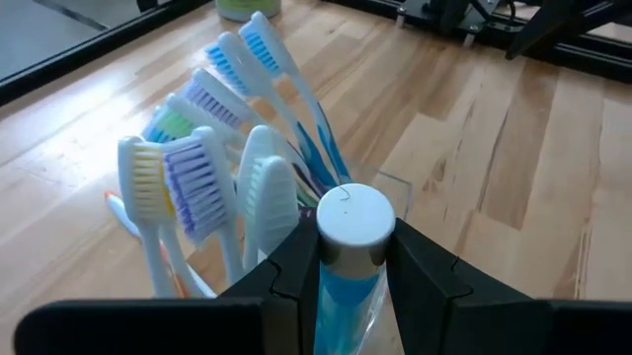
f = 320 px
Q1. The white cap seen at (354, 211): how wide (centimeters)? Round it. Say it as you would aloud.
A1. two centimetres

Q2. Pick the farther one: the toothbrush seen at (262, 39) or the white cap seen at (354, 211).
A2. the toothbrush

